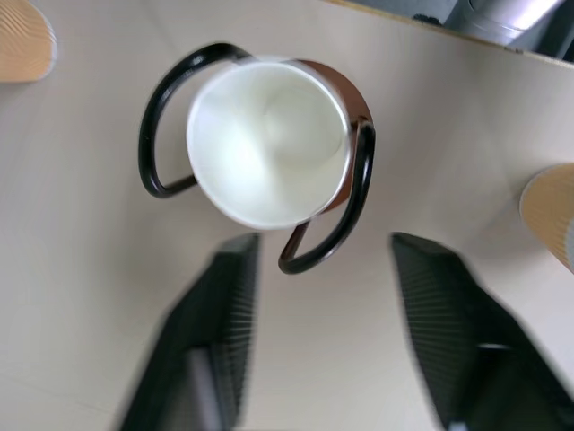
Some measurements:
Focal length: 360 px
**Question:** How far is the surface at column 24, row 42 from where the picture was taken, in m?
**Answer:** 0.218

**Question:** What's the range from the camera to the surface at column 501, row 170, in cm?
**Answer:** 24.1

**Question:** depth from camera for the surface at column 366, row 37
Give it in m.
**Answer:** 0.224

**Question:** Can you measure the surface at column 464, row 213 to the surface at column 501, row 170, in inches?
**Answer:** 1.5

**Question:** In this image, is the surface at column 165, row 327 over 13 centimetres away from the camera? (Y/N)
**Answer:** N

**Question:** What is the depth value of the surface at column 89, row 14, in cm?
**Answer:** 23.9

